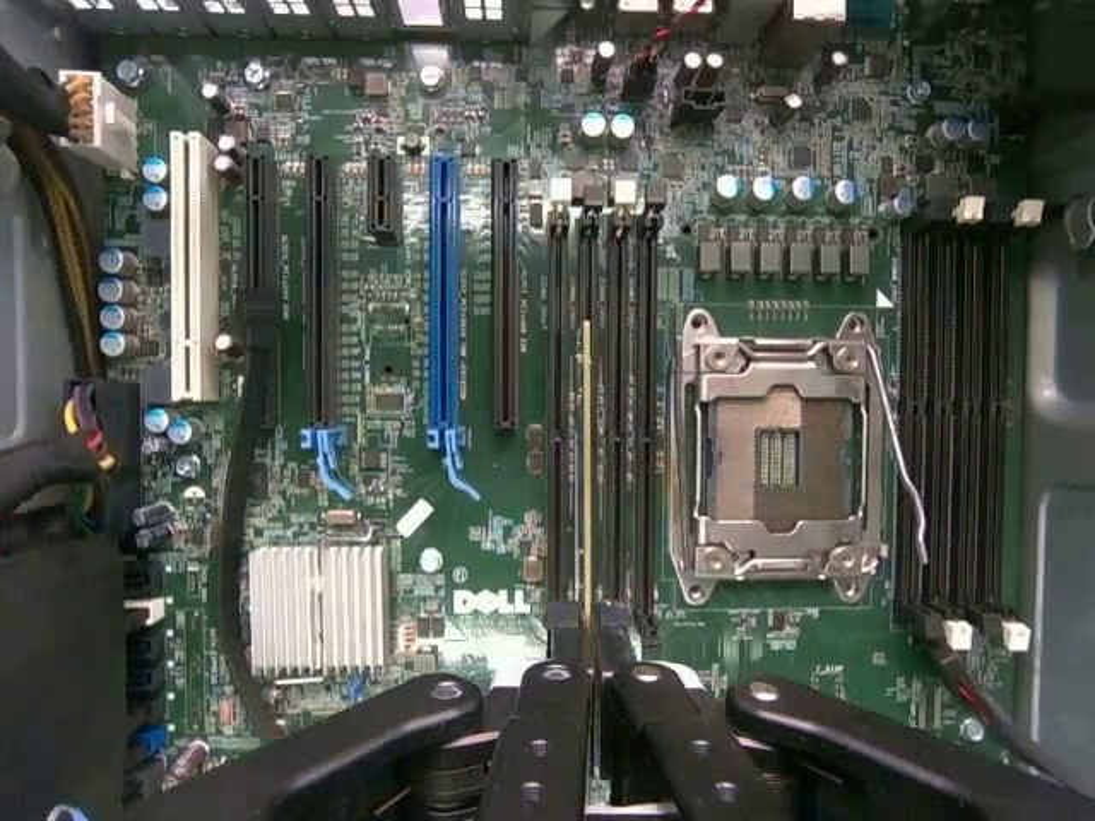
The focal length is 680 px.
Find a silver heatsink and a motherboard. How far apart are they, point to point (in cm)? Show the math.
Silver heatsink: at (317, 597), depth ≈ 22.6 cm
Motherboard: at (625, 337), depth ≈ 23.2 cm
Gap in the image plane ≈ 13.7 cm
Depth gap = 23.2 − 22.6 = 0.6 cm
Total distance = √(gap in the image plane² + depth gap²) = √(13.7² + 0.6²) = 13.7 cm
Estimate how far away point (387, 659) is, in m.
0.231
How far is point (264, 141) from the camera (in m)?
0.227
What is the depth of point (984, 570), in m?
0.237
